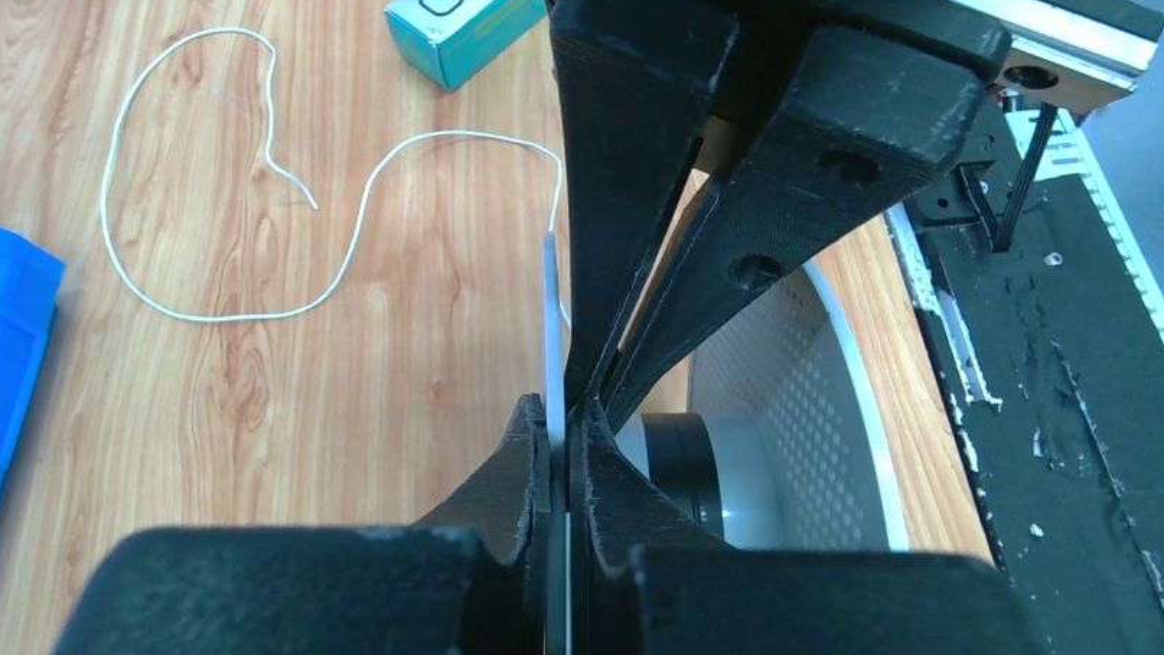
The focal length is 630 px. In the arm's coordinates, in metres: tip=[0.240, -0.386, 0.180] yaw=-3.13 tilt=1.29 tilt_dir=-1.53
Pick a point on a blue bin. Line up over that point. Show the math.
Blue bin: pixel (2, 276)
Going straight down, the gripper lands at: (590, 507)
Offset right in the image ≈ -0.282 m
Offset up in the image ≈ 0.099 m
Image right, in the arm's axes = (cos(yaw), sin(yaw)) = (cos(-3.13), sin(-3.13)) = (-1.000, -0.012)
Image up, in the arm's axes = (-sin(yaw), cos(yaw)) = (0.012, -1.000)
Move = offset right * image right + offset up * image up = -0.282 * (-1.000, -0.012) + 0.099 * (0.012, -1.000) = (0.283, -0.096) m
Target = tip + move = (0.240, -0.386) + (0.283, -0.096) = (0.523, -0.482) m
Distance to move = sqrt(0.283^2 + (-0.096)^2) = 0.299 m
Lined up already (within 0.02 m)? 0.299 >= 0.02, so no
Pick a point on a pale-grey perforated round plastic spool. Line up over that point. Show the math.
Pale-grey perforated round plastic spool: pixel (779, 384)
Going straight down, the gripper lands at: (590, 507)
Offset right in the image ≈ 0.057 m
Offset up in the image ≈ 0.012 m
Image right, in the arm's axes = (cos(yaw), sin(yaw)) = (cos(-3.13), sin(-3.13)) = (-1.000, -0.012)
Image up, in the arm's axes = (-sin(yaw), cos(yaw)) = (0.012, -1.000)
Move = offset right * image right + offset up * image up = 0.057 * (-1.000, -0.012) + 0.012 * (0.012, -1.000) = (-0.057, -0.013) m
Target = tip + move = (0.240, -0.386) + (-0.057, -0.013) = (0.183, -0.399) m
Distance to move = sqrt((-0.057)^2 + (-0.013)^2) = 0.058 m
Lined up already (within 0.02 m)? 0.058 >= 0.02, so no
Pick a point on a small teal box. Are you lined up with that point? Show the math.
Small teal box: pixel (456, 23)
Going straight down, the gripper lands at: (590, 507)
Offset right in the image ≈ -0.077 m
Offset up in the image ≈ 0.274 m
Image right, in the arm's axes = (cos(yaw), sin(yaw)) = (cos(-3.13), sin(-3.13)) = (-1.000, -0.012)
Image up, in the arm's axes = (-sin(yaw), cos(yaw)) = (0.012, -1.000)
Move = offset right * image right + offset up * image up = -0.077 * (-1.000, -0.012) + 0.274 * (0.012, -1.000) = (0.080, -0.273) m
Target = tip + move = (0.240, -0.386) + (0.080, -0.273) = (0.320, -0.659) m
Distance to move = sqrt(0.080^2 + (-0.273)^2) = 0.284 m
Lined up (within 0.02 m)? 0.284 >= 0.02, so no
